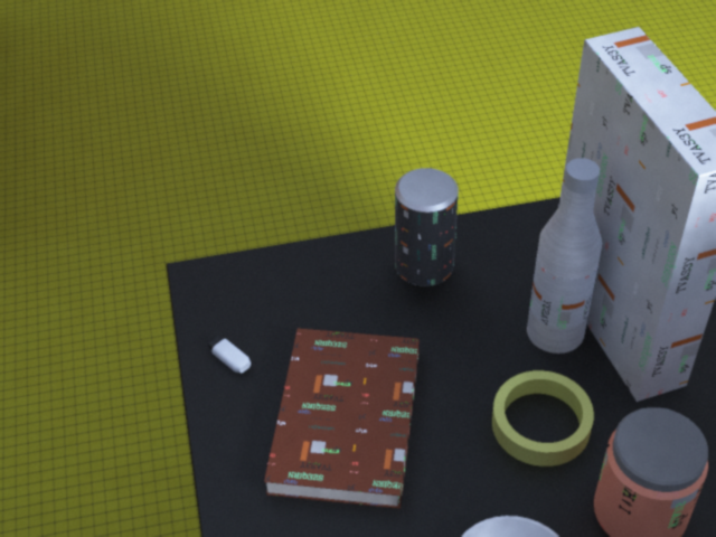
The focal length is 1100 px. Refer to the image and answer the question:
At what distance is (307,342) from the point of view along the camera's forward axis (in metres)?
1.135

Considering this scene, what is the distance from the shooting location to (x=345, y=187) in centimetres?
228.8

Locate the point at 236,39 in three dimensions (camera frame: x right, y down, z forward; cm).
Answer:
(-29.3, -55.1, 264.9)

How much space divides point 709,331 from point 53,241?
1.436 m

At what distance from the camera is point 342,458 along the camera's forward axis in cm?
103.9

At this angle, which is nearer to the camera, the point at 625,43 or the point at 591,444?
the point at 625,43

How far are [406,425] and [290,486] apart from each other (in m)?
0.127

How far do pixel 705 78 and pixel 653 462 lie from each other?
1774 millimetres

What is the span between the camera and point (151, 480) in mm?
1819

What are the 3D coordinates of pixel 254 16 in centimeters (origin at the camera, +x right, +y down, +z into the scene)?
(-25.5, -62.3, 271.4)

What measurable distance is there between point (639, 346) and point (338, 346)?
11.81 inches

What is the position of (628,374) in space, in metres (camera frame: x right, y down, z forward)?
(0.271, 0.106, 1.104)

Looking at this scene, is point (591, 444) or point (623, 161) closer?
point (623, 161)

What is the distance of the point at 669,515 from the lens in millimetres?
941

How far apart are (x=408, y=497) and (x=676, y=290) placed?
312 millimetres

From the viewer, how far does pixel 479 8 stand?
8.902 feet

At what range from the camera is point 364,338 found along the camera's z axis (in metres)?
1.137

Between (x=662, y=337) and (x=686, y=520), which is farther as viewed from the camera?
(x=662, y=337)

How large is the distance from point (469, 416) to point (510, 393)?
1.87 inches

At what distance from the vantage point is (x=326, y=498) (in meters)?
1.035

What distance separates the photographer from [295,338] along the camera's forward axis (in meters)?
1.139
